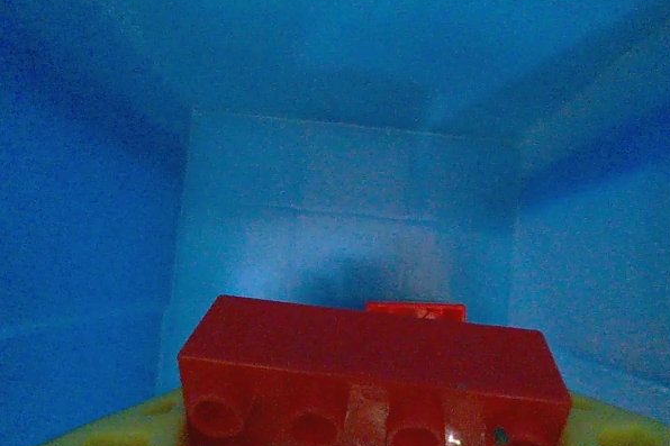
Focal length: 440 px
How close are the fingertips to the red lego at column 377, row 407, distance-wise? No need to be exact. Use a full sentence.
Distance from the claw tips to the red lego at column 377, row 407 is estimated at 2 cm.

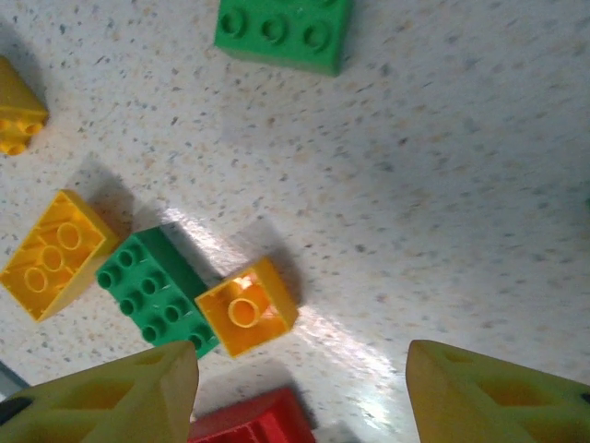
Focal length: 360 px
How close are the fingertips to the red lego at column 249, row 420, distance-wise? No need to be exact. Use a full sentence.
Distance from the claw tips to the red lego at column 249, row 420 is estimated at 9 cm.

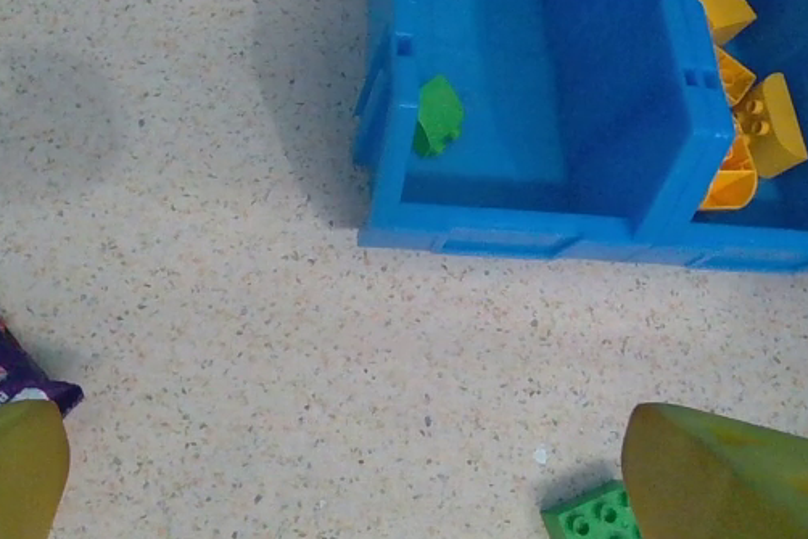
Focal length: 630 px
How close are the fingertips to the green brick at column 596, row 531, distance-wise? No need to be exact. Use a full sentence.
Distance from the claw tips to the green brick at column 596, row 531 is estimated at 28 cm.

